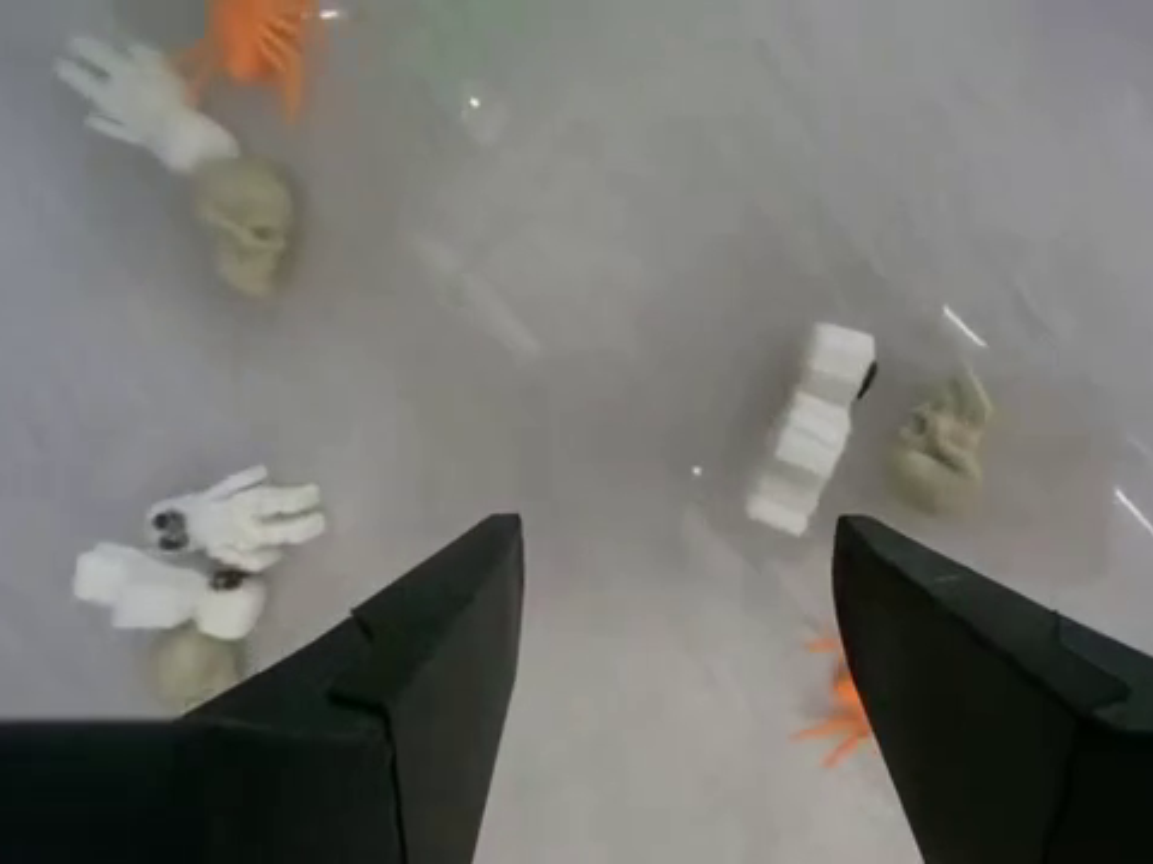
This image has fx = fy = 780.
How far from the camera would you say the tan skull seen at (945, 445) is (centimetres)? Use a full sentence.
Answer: The estimated depth of the tan skull seen at (945, 445) from the camera is 13.1 cm.
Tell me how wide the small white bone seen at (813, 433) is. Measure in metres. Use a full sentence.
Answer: A gripper closing on the small white bone seen at (813, 433) needs an opening of about 0.012 m.
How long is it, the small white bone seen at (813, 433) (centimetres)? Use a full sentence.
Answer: The maximum extent of the small white bone seen at (813, 433) is roughly 3.8 cm.
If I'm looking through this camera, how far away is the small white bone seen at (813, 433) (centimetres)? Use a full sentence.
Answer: Seen from the camera, the small white bone seen at (813, 433) lies at a depth of 13.8 cm.
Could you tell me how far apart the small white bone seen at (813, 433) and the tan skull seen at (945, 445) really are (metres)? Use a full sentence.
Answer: The straight-line distance between the small white bone seen at (813, 433) and the tan skull seen at (945, 445) is 0.022 m.
